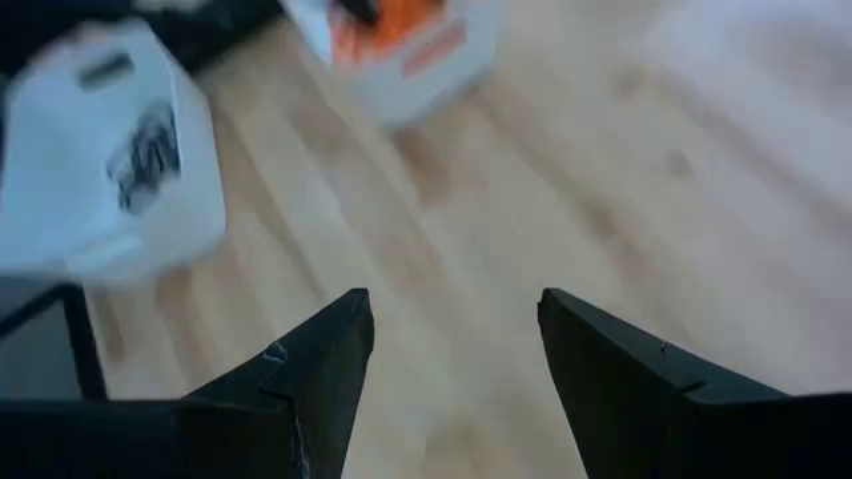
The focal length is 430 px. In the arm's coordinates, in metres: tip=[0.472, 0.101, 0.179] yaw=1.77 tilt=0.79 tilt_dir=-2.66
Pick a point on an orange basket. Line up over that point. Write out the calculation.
Orange basket: pixel (398, 48)
Where the gripper would land: (520, 373)
Offset right in the picture: about -0.058 m
Offset up in the picture: about 0.204 m
Picture right, in the arm's axes = (cos(yaw), sin(yaw)) = (cos(1.77), sin(1.77)) = (-0.198, 0.980)
Picture up, in the arm's axes = (-sin(yaw), cos(yaw)) = (-0.980, -0.198)
Move = offset right * picture right + offset up * picture up = -0.058 * (-0.198, 0.980) + 0.204 * (-0.980, -0.198) = (-0.188, -0.097) m
Goal = tip + move = (0.472, 0.101) + (-0.188, -0.097) = (0.284, 0.004) m
Distance to move = sqrt((-0.188)^2 + (-0.097)^2) = 0.212 m
Lined up before the move (within 0.02 m)? 0.212 >= 0.02, so no
